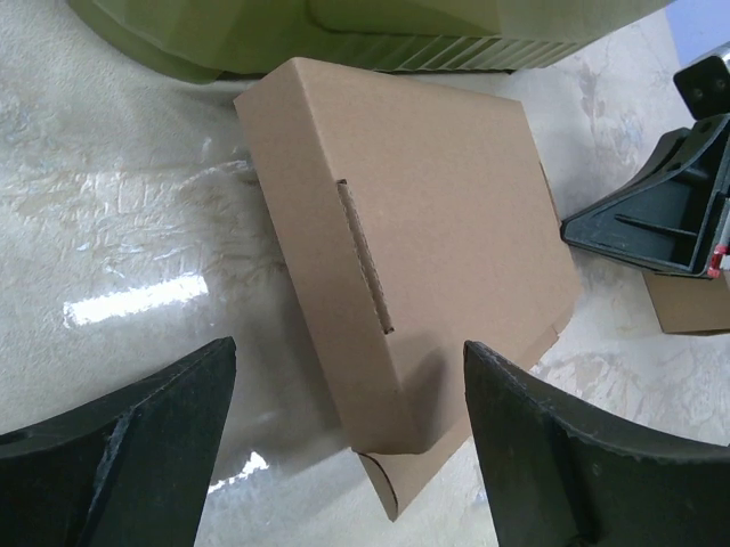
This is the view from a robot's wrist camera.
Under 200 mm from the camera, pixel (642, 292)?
nope
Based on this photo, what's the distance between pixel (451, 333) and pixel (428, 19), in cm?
12.7 cm
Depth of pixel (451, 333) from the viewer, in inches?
6.6 in
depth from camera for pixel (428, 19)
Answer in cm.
17.9 cm
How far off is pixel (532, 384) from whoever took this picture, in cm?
10.3 cm
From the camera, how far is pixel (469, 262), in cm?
18.7 cm
